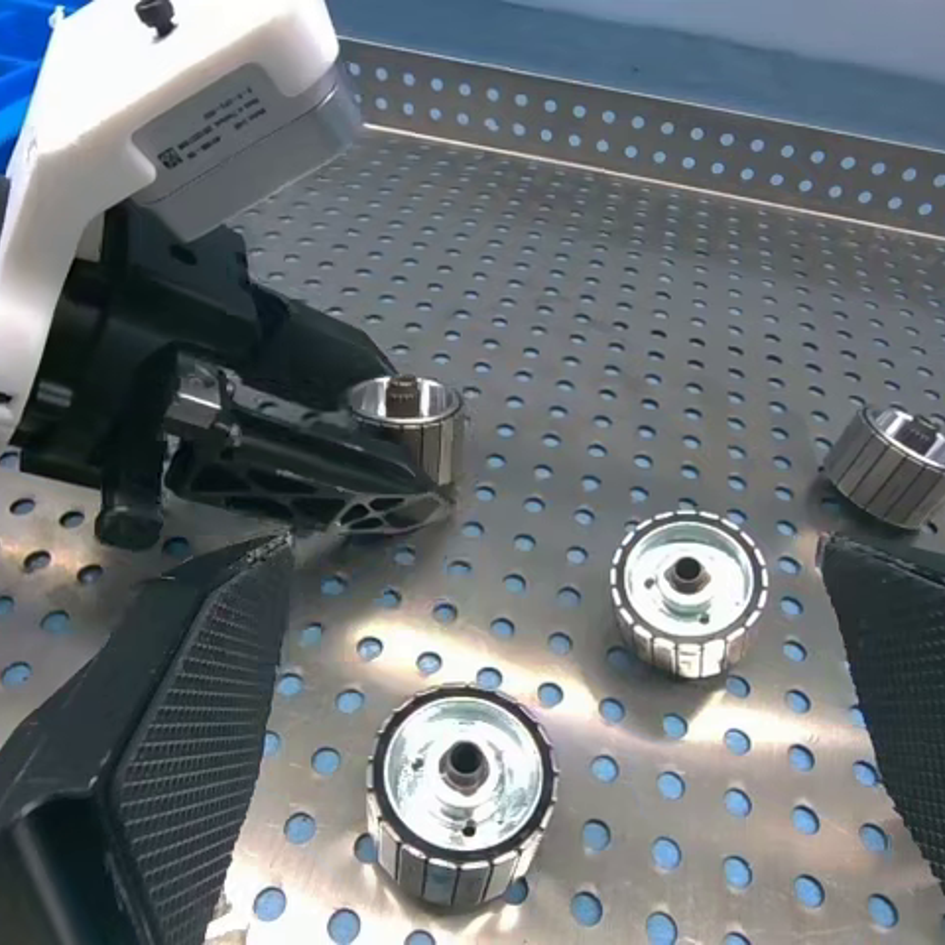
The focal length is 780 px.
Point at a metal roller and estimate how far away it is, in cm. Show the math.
Location: (892, 463)
Endpoints: (847, 425), (942, 501)
Apparent span = √((942 − 847)² + (501 − 425)²) = 122 px
True span ≈ 3.6 cm
Distance from the camera = focal length × true span ÷ apparent span = 780 × 3.6 ÷ 122 = 23.0 cm
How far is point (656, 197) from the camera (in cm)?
41.2
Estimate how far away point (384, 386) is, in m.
0.214
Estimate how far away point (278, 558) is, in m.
0.096
